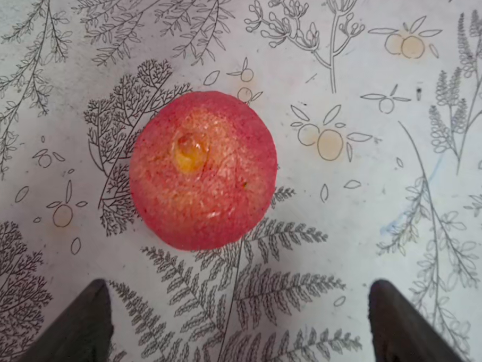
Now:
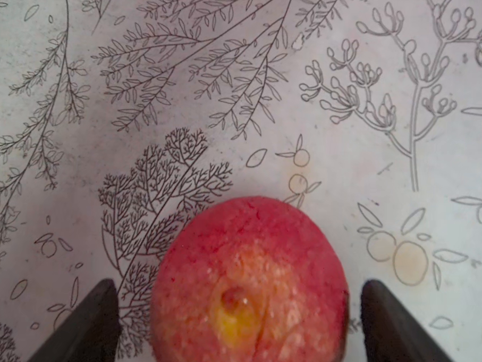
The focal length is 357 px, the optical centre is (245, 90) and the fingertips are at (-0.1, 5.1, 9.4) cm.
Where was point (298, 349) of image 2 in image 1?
[231, 168]
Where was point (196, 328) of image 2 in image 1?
[161, 163]
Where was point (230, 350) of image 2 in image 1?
[185, 174]
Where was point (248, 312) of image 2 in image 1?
[197, 151]
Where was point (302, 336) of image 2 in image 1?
[234, 159]
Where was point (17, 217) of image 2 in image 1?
[16, 140]
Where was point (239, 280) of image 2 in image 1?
[190, 128]
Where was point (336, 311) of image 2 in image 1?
[260, 150]
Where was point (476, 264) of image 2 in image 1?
[378, 141]
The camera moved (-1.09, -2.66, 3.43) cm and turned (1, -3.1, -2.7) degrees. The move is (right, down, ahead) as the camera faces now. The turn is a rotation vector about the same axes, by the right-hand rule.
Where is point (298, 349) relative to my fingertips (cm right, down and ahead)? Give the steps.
In image 1: (231, 168)
Lens distortion: small
With the camera's turn undone = (231, 168) rotated by (-1, 3.1, 2.7) degrees = (246, 174)
Shift in y = 174 - 349 = -175 px
Pixels from centre = 174 - 90 = 84 px
Depth = (focal length × move down - pixels from centre × move ahead) / shift = (357 × (-2.66) - 84 × 3.43) / (-175) = (-949.62 - 288.12) / (-175) = -1237.74 / (-175) = 7.1 cm
Right of the camera ≈ 1.1 cm
Down from the camera ≈ 4.8 cm
From the fingertips = (right, down, depth) - fingertips = (1.1, 4.8, 7.1) - (-0.1, 5.1, 9.4) = (1.2, -0.3, -2.3) cm
Between the fingers? maybe
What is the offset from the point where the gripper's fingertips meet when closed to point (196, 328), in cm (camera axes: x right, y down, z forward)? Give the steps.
In image 1: (161, 163)
Lens distortion: small
With the camera's turn undone = (161, 163) rotated by (-1, 3.1, 2.7) degrees = (177, 165)
Shift in y = 165 - 328 = -163 px
Pixels from centre = 165 - 90 = 75 px
Depth = (focal length × move down - pixels from centre × move ahead) / shift = (357 × (-2.66) - 75 × 3.43) / (-163) = (-949.62 - 257.25) / (-163) = -1206.87 / (-163) = 7.4 cm
Right of the camera ≈ -1.0 cm
Down from the camera ≈ 4.6 cm
From the fingertips = (right, down, depth) - fingertips = (-1.0, 4.6, 7.4) - (-0.1, 5.1, 9.4) = (-0.9, -0.5, -2.0) cm
Between the fingers? maybe
